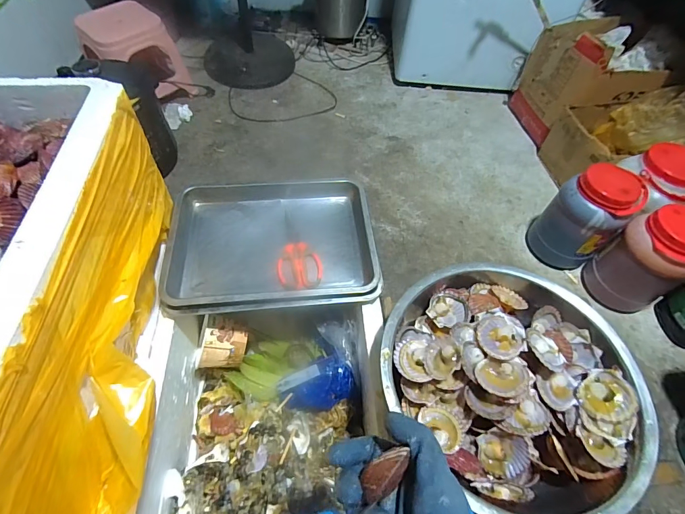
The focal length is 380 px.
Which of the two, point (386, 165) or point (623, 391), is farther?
point (386, 165)

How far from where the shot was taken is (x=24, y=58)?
1.218 m

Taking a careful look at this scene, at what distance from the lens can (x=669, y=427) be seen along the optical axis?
2.882 ft

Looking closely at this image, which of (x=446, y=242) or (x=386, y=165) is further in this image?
(x=386, y=165)

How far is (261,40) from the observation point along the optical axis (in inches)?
64.03

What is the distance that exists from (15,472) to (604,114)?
1.649 m

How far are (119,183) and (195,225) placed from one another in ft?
0.804

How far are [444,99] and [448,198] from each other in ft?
1.965

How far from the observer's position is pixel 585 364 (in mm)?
590

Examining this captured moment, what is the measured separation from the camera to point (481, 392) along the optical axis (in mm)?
523

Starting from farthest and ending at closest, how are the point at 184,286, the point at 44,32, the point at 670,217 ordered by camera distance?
the point at 44,32
the point at 670,217
the point at 184,286

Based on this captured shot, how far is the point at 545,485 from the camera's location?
20.98 inches

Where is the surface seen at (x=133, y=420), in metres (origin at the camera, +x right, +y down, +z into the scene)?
(-0.242, 0.189, 0.435)

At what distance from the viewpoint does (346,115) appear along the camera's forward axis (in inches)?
58.77

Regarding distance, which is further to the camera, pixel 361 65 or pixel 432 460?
pixel 361 65

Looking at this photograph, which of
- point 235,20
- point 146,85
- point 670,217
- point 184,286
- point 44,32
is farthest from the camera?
point 235,20

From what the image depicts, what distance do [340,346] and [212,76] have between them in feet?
4.284

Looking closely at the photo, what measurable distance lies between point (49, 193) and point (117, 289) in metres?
0.149

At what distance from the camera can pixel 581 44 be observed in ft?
3.886

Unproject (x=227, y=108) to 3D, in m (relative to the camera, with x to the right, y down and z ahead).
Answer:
(-0.442, -0.573, 1.453)

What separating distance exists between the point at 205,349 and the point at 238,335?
0.065 m

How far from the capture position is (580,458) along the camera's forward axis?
1.737 ft

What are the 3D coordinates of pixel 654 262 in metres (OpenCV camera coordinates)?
(0.743, 0.012, 0.897)
